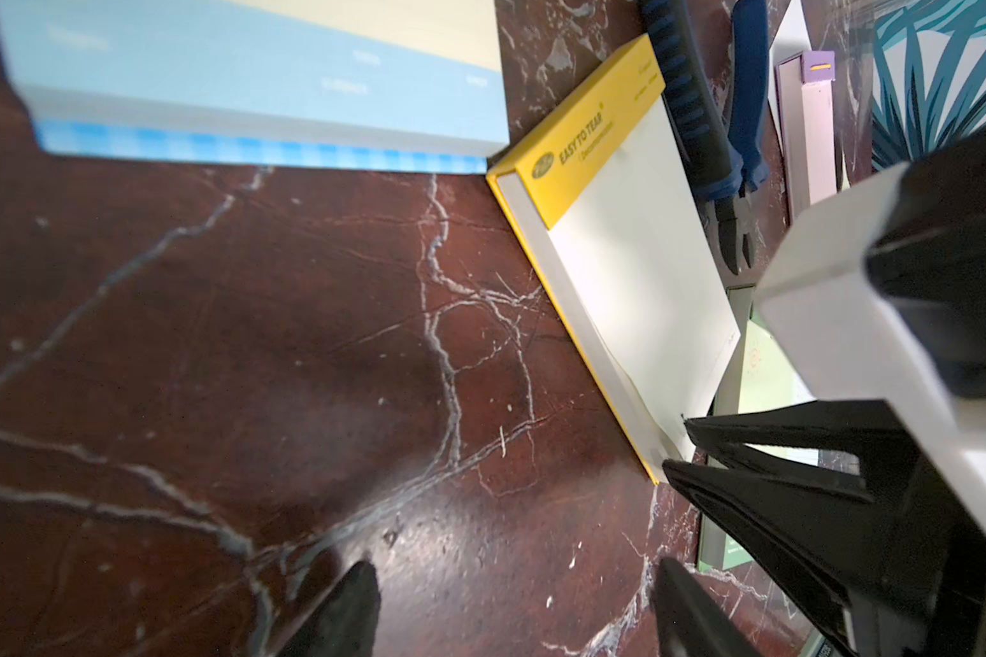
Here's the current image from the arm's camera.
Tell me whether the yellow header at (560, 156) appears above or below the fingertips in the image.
Above.
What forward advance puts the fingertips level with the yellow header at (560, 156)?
7.9 centimeters.
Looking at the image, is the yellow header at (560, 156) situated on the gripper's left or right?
Right.
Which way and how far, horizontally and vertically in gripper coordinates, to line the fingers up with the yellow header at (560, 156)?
Right by 1.4 centimeters / up by 7.4 centimeters.
